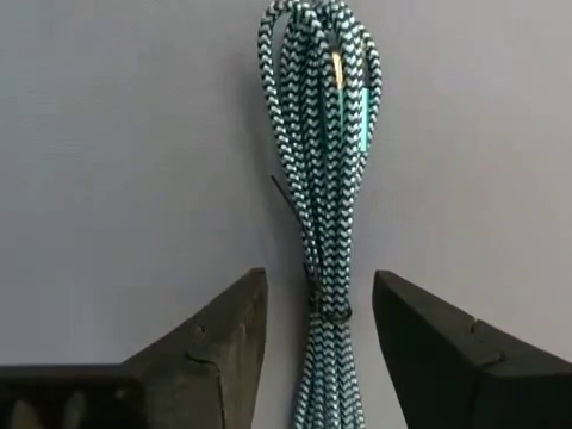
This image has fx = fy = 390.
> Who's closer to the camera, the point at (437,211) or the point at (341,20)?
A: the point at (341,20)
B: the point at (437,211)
A
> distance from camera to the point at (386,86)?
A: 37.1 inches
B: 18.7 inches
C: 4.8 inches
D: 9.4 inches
C
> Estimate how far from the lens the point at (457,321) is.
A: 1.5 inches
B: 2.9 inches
B
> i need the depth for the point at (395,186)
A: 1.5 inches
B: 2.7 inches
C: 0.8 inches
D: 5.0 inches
D
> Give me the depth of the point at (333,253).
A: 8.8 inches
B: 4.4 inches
B
